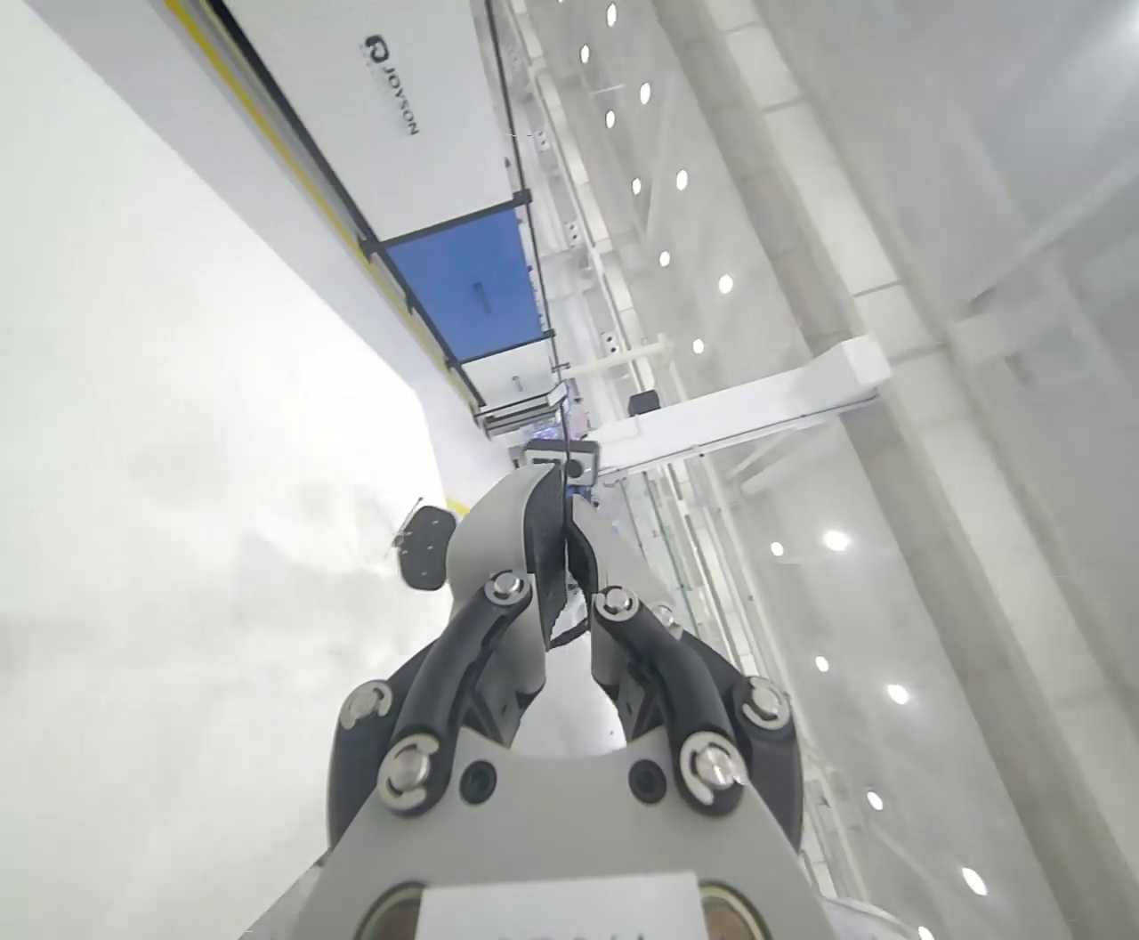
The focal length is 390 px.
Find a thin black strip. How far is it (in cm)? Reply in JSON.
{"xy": [520, 197], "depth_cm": 191.8}
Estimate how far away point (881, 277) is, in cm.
272.7
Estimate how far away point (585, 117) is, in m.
4.527
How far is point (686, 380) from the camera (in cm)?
450.1
